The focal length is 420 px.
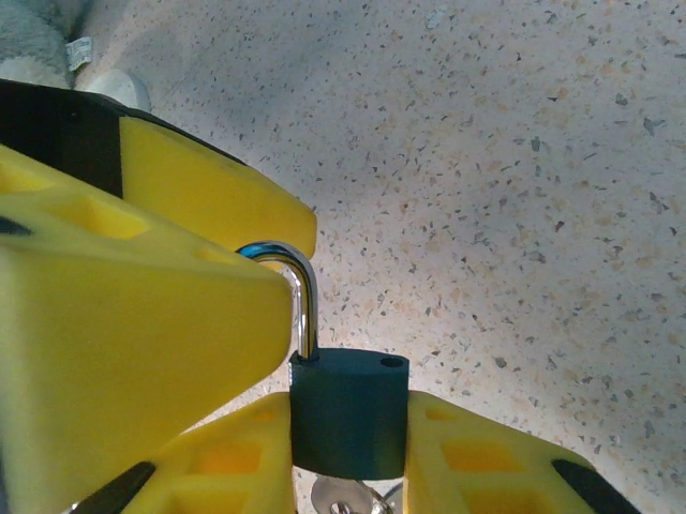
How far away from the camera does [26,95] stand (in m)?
0.106

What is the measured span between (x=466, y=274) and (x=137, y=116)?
0.117 m

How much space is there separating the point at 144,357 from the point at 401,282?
4.85 inches

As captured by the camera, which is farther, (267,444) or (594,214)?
(594,214)

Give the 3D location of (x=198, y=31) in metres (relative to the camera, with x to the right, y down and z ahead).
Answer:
(-0.096, -0.151, 0.273)

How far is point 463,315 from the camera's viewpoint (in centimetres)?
14.8

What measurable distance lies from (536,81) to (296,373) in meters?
0.129

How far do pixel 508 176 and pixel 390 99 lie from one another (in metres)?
0.064

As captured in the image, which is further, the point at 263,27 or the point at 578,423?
the point at 263,27

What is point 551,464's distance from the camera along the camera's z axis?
6.2cm

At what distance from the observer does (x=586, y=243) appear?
0.129 m

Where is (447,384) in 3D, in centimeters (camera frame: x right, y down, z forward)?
(3.6, 4.4, 14.8)

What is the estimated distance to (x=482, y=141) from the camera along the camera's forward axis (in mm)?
152

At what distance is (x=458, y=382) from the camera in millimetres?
146

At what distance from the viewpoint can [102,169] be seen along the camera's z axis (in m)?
0.117

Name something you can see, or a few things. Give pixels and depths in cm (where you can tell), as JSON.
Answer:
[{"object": "dark teal padlock", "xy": [348, 413], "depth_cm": 8.0}, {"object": "key", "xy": [341, 499]}]

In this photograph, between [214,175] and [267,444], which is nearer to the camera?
[267,444]

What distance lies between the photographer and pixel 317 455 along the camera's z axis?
81mm
